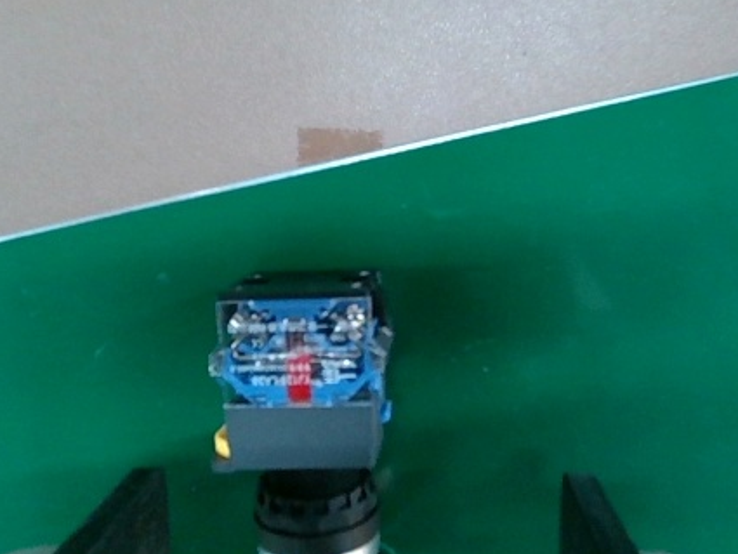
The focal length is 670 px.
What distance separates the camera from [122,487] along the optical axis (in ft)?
0.470

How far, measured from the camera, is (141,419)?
17.8 centimetres

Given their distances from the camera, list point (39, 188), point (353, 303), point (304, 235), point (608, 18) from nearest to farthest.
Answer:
point (353, 303)
point (304, 235)
point (608, 18)
point (39, 188)

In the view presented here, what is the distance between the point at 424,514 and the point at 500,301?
0.059 meters

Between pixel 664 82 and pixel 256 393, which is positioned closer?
pixel 256 393

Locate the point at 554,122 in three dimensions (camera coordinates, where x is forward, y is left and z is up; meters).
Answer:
(0.152, -0.043, 0.036)

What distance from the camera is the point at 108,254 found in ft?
0.562

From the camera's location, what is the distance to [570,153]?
0.504ft

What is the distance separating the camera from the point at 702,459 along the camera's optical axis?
6.43 inches

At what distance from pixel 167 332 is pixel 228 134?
0.087 meters

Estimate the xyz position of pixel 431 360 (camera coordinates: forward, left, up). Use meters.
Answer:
(0.167, -0.016, -0.020)

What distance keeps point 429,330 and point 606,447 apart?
5.3 centimetres

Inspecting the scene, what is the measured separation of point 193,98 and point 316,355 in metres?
0.128

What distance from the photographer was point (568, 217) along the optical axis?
157 mm

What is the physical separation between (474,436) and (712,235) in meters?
0.076

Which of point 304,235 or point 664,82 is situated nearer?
point 304,235

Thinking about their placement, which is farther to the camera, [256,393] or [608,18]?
[608,18]

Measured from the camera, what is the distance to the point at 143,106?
0.770ft

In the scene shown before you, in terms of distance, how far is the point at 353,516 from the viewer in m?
0.150

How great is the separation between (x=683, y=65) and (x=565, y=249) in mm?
98

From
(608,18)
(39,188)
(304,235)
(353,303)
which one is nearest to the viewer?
(353,303)

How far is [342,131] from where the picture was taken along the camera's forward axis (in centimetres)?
22.8

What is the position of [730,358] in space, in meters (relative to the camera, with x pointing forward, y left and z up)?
(0.158, -0.088, -0.020)
